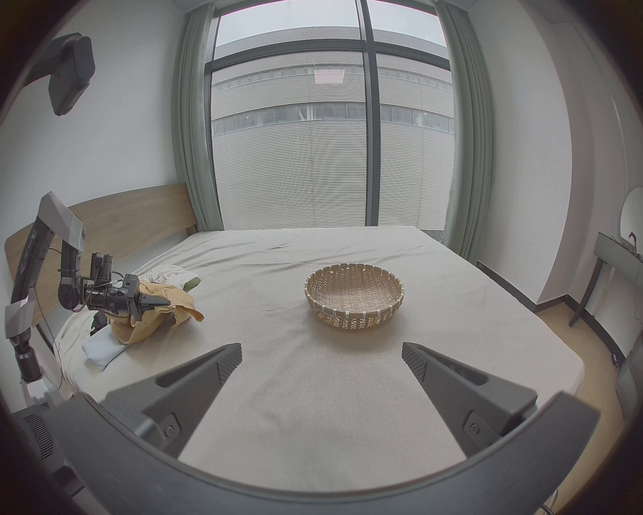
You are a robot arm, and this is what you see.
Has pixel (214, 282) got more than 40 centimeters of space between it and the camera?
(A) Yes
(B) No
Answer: (A) Yes
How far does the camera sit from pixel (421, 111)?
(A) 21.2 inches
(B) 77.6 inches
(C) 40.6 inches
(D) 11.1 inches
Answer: (C) 40.6 inches
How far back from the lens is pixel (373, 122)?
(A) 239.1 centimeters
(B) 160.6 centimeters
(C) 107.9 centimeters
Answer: (C) 107.9 centimeters
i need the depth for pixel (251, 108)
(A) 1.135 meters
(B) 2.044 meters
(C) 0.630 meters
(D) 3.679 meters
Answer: (A) 1.135 meters
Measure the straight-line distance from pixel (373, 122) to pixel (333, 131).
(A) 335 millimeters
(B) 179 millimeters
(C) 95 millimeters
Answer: (A) 335 millimeters
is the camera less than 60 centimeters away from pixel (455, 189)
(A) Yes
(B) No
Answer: (B) No
